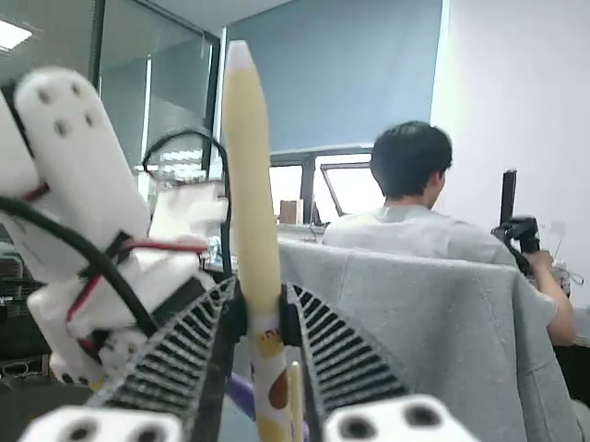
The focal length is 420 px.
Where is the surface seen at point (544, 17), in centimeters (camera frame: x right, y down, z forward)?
(114.4, -89.6, 187.1)

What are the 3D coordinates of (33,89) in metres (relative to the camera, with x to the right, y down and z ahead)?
(-0.079, -0.039, 0.129)

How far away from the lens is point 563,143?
5.825 feet

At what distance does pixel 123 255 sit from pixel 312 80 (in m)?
2.597

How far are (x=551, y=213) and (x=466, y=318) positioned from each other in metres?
1.538

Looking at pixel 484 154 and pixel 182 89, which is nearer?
pixel 484 154

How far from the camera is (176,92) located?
3.108 m

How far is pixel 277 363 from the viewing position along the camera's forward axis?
0.424ft

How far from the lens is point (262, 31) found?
9.590 feet

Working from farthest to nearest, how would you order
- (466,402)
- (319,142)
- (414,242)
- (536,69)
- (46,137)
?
(319,142) → (536,69) → (414,242) → (466,402) → (46,137)

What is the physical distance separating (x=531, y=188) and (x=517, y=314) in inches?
60.52

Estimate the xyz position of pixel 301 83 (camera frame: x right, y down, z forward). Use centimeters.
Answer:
(8.1, -84.3, 264.5)

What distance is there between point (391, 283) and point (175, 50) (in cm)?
301.4

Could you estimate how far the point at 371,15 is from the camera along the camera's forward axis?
2.409m

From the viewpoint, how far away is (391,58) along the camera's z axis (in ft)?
7.524

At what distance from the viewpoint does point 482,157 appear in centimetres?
196.7

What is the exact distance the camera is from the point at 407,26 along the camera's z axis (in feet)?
7.429

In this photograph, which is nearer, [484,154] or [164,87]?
[484,154]

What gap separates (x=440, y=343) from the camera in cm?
53.8

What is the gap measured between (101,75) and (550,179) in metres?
2.717

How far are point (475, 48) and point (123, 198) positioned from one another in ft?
7.448

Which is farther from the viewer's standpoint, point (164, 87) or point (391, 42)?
point (164, 87)

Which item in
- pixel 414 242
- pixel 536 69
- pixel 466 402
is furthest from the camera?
pixel 536 69
